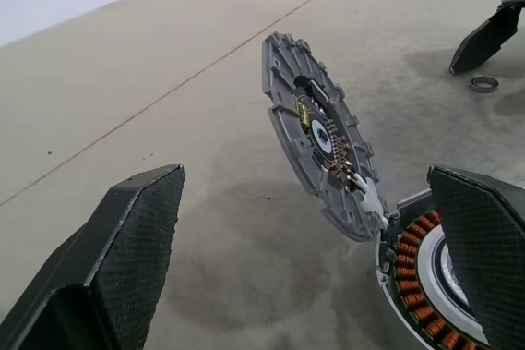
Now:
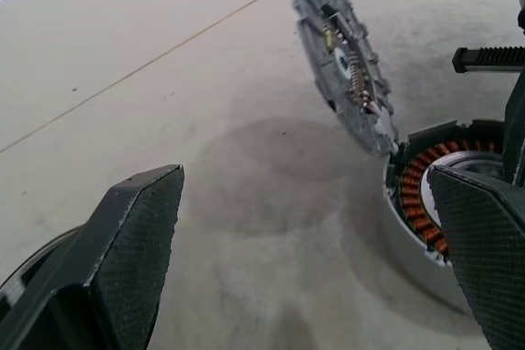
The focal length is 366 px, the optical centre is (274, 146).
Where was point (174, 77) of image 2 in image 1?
[154, 135]
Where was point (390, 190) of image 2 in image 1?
[385, 275]
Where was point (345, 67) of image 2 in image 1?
[324, 141]
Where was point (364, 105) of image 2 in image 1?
[348, 179]
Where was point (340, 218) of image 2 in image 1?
[333, 300]
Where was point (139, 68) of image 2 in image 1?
[118, 126]
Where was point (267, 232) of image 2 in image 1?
[252, 320]
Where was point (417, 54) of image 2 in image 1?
[404, 102]
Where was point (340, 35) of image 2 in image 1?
[316, 104]
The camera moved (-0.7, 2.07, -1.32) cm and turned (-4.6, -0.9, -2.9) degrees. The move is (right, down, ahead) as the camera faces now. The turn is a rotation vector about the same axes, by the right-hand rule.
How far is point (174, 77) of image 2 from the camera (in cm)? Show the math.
In image 1: (154, 135)
Lens distortion: small
Without the rotation = (154, 135) rotated by (4.6, 0.9, 2.9) degrees = (161, 100)
Shift in y = 100 - 77 = 23 px
Pixels from centre = 100 - 146 = -46 px
Depth = (focal length * move down - pixels from centre * move ahead) / shift = (366 * 2.07 - (-46) * (-1.32)) / 23 = (757.62 - 60.72) / 23 = 696.9 / 23 = 30.3 cm
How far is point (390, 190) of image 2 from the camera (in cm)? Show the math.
In image 1: (385, 275)
Lens distortion: small
Without the rotation = (385, 275) rotated by (4.6, 0.9, 2.9) degrees = (383, 249)
Shift in y = 249 - 190 = 59 px
Pixels from centre = 249 - 146 = 103 px
Depth = (focal length * move down - pixels from centre * move ahead) / shift = (366 * 2.07 - 103 * (-1.32)) / 59 = (757.62 - (-135.96)) / 59 = 893.58 / 59 = 15.1 cm
